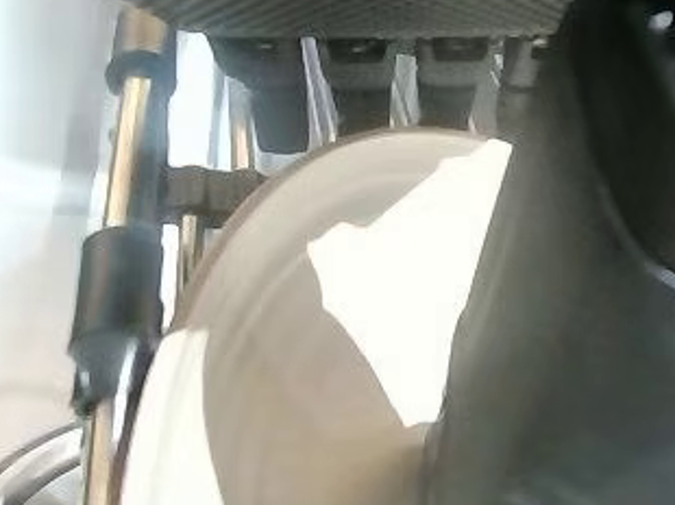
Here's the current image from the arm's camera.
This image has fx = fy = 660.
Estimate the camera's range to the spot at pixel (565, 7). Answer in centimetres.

Approx. 6.1 cm.

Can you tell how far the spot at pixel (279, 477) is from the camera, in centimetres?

Approx. 11.9 cm.

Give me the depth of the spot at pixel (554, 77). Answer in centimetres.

Approx. 5.5 cm.

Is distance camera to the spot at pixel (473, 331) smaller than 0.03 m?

No.

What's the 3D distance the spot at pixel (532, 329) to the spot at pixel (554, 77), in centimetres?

Approx. 2.4 cm.

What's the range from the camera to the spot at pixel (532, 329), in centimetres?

Approx. 6.2 cm.

